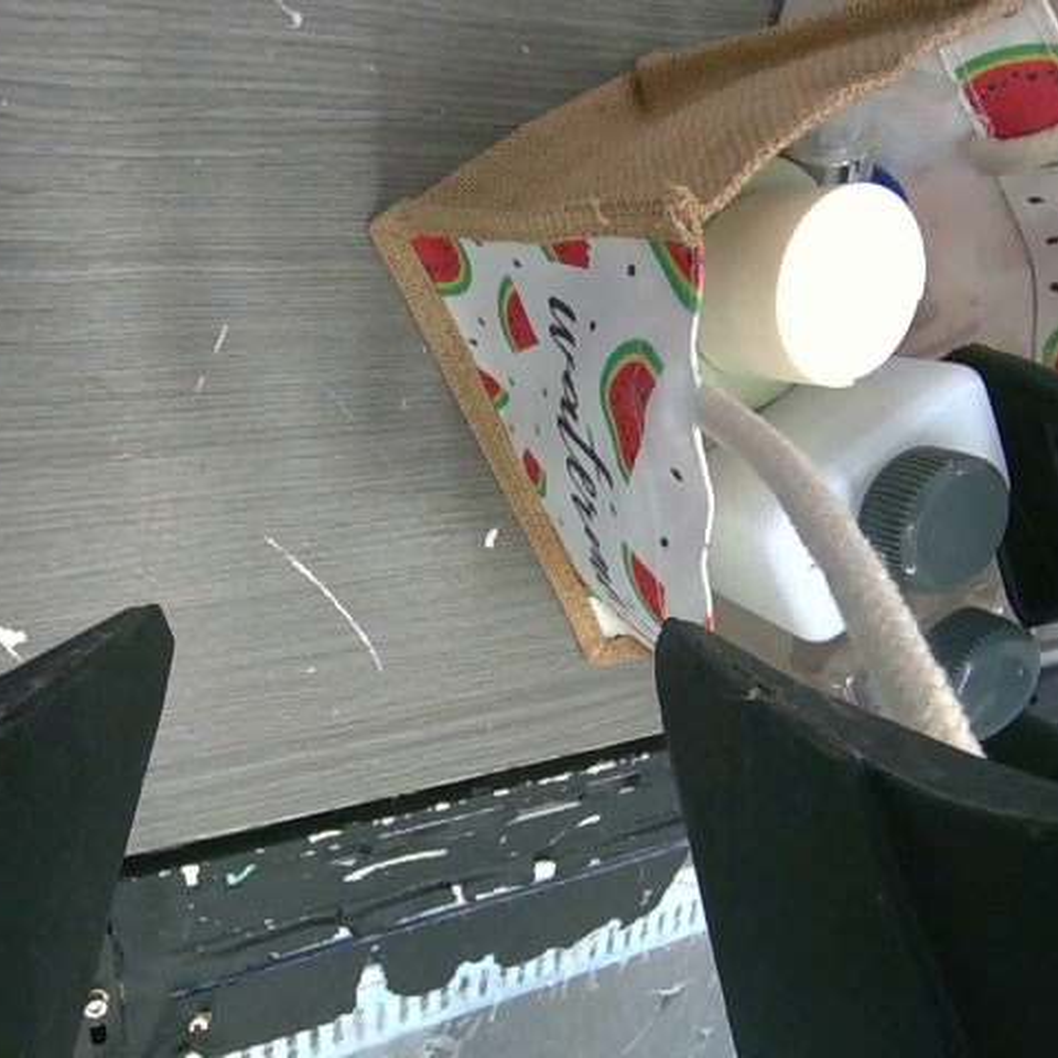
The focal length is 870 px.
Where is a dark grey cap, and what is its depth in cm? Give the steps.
Location: (935, 512)
Opposite edges: (899, 454), (978, 572)
Size in pixels = sqrt((978 - 899)^2 + (572 - 454)^2) = 142 px
Real size ≈ 3.5 cm
Distance = focal length * real size / size in pixels = 870 * 3.5 / 142 = 21.4 cm
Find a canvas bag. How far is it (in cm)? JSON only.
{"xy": [547, 265], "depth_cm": 24.8}
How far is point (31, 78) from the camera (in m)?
0.26
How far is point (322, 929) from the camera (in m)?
0.39
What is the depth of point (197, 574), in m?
0.32
